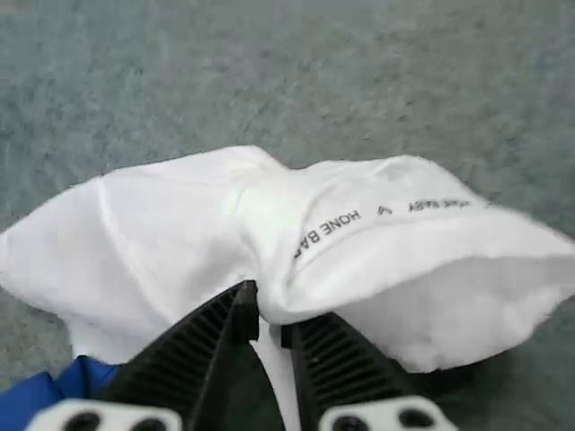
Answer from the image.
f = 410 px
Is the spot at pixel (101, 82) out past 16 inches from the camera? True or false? False.
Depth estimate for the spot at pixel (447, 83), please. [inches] 9.0
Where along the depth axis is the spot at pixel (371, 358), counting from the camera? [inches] 3.5
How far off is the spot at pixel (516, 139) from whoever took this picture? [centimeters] 21.9
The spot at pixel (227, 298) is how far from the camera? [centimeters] 11.6
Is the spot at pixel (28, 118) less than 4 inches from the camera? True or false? False.
